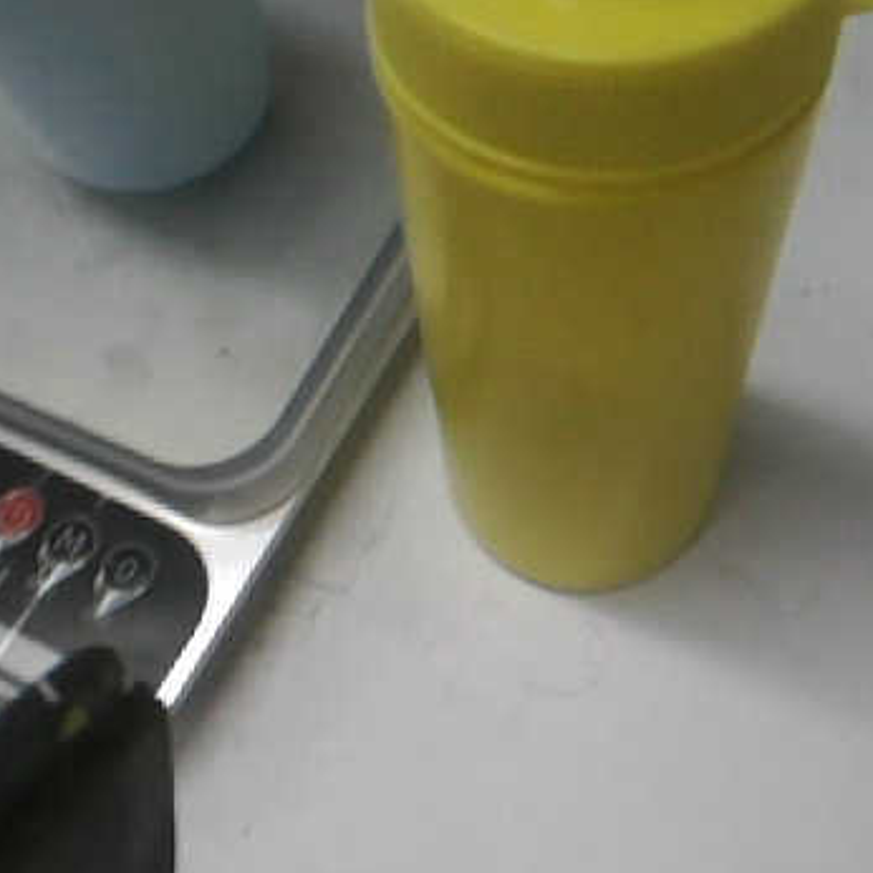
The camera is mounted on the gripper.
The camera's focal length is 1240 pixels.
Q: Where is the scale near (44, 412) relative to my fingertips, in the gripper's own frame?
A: left: 103 mm, down: 27 mm, forward: 149 mm
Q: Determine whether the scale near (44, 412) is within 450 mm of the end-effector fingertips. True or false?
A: true
